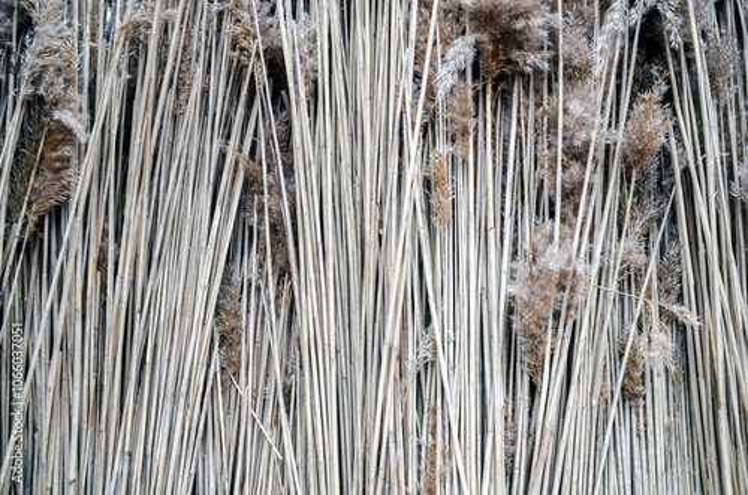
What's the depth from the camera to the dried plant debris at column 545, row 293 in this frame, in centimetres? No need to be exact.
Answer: 76 cm
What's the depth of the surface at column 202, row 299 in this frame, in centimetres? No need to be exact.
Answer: 82 cm
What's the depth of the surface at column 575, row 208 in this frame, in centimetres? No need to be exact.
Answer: 82 cm
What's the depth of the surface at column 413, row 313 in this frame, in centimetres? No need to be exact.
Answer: 81 cm
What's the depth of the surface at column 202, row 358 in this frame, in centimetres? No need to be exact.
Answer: 81 cm
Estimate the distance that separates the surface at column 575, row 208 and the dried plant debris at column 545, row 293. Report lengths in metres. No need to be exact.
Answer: 0.13 m
